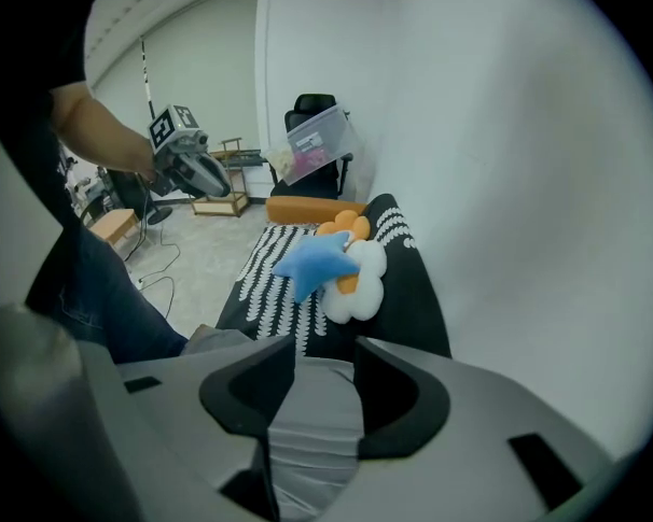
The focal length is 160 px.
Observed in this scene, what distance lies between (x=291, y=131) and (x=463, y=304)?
1183 mm

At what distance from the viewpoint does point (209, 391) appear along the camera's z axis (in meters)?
0.038

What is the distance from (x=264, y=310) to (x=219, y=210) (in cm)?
176.7

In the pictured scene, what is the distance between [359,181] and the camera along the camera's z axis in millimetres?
1379

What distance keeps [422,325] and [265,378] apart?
1.218 feet

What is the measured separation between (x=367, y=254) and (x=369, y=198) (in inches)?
38.83

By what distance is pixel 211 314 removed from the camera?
96.8 centimetres

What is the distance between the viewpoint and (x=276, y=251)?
2.604 ft

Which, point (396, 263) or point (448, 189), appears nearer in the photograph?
point (448, 189)

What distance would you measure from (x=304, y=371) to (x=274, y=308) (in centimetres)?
35.4

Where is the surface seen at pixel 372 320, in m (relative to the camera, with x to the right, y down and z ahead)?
(0.148, 0.192, 0.502)

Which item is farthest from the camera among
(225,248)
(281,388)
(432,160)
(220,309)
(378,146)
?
(225,248)

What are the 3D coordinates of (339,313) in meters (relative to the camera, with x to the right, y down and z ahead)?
(0.046, 0.183, 0.549)

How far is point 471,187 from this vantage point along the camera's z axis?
262 millimetres

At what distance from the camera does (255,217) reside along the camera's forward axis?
1.781m

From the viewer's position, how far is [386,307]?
45.2 cm

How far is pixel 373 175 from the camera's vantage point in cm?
126.6

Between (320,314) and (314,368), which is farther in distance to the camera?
(320,314)

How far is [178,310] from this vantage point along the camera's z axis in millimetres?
951

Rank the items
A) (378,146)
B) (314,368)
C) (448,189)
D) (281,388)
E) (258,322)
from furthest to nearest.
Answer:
(378,146) > (258,322) > (448,189) > (314,368) > (281,388)

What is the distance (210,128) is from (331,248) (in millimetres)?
2148

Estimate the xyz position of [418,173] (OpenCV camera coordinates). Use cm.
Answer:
(33.1, -31.4, 50.1)

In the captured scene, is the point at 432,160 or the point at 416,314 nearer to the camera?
the point at 416,314
